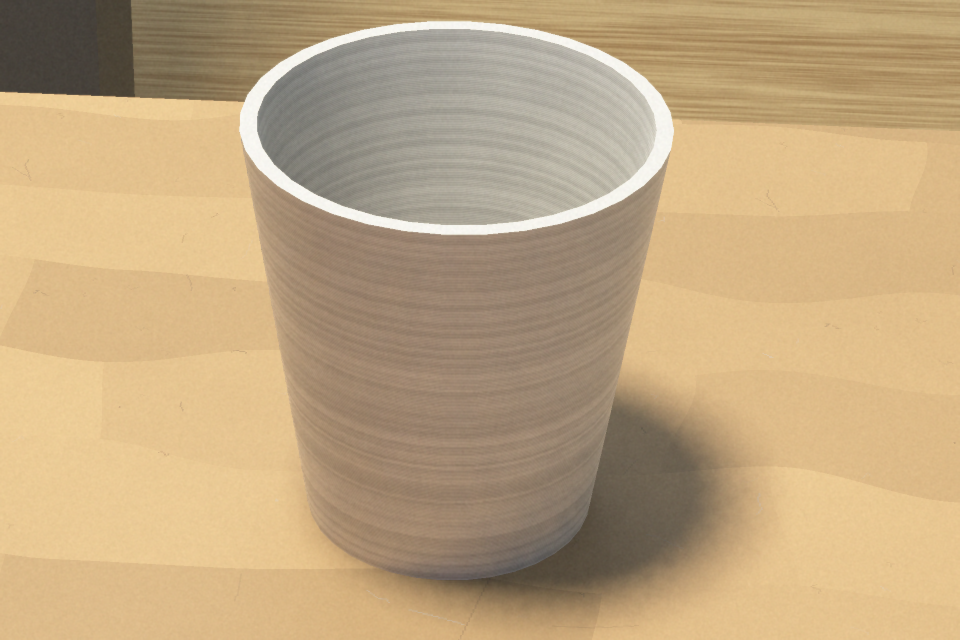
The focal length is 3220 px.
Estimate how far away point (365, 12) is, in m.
2.575
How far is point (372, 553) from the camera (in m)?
0.587
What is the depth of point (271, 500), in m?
0.606
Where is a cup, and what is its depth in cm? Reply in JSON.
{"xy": [453, 324], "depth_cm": 54.6}
